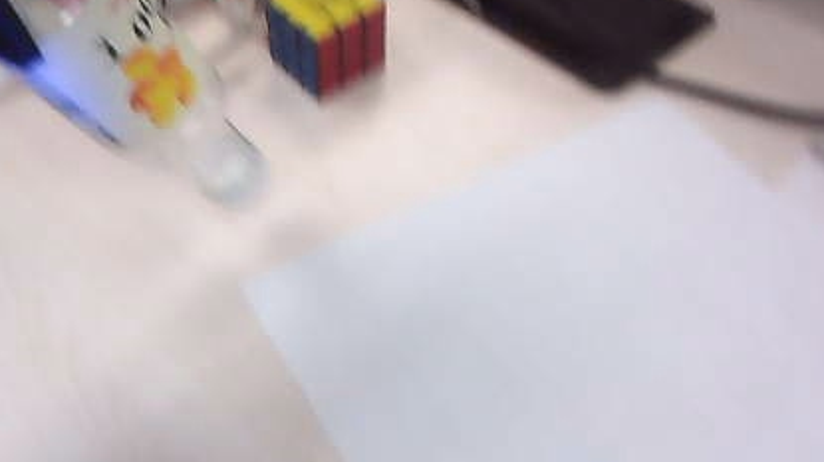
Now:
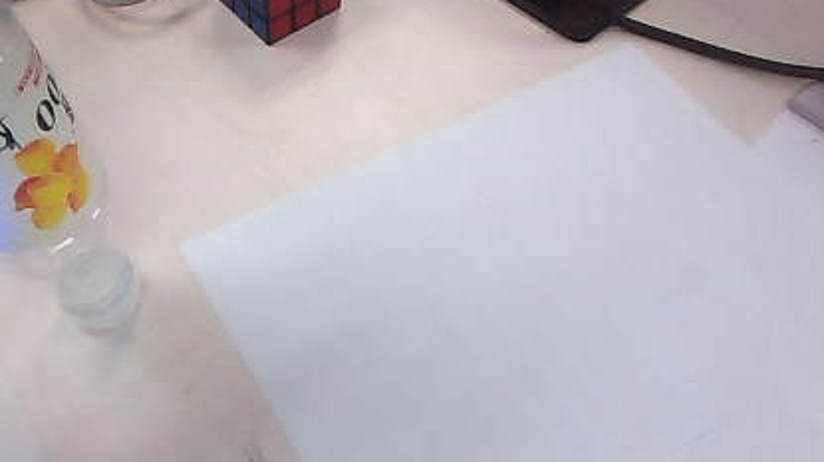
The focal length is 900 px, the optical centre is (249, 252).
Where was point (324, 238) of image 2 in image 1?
[372, 276]
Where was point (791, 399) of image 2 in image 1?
[810, 427]
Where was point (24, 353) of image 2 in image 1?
[101, 379]
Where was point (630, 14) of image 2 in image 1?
[659, 70]
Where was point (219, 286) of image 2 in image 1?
[276, 319]
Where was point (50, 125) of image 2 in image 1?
moved
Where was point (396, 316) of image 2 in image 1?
[439, 347]
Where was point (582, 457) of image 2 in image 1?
out of view
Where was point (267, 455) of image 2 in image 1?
out of view
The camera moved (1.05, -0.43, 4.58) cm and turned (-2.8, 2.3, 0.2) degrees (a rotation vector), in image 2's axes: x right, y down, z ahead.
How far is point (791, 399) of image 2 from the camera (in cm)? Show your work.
In image 1: (810, 427)
Lens distortion: small
Corrected for the turn = (810, 427) rotated by (2.8, -2.3, -0.2) degrees = (757, 376)
Disparity in x = 757 − 791 = -34 px
Pixels from centre = 757 − 249 = 508 px
Depth = (focal length × move right − pixels from centre × move ahead) ÷ disparity = (900 × 1.05 − 508 × 4.58) ÷ (-34) = (945 − 2326.64) ÷ (-34) = -1381.64 ÷ (-34) = 40.6 cm
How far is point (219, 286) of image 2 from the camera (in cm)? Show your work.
In image 1: (276, 319)
Lens distortion: small
Corrected for the turn = (276, 319) rotated by (2.8, -2.3, -0.2) degrees = (240, 275)
Disparity in x = 240 − 219 = 21 px
Pixels from centre = 240 − 249 = -9 px
Depth = (focal length × move right − pixels from centre × move ahead) ÷ disparity = (900 × 1.05 − (-9) × 4.58) ÷ 21 = (945 − (-41.22)) ÷ 21 = 986.22 ÷ 21 = 47.0 cm
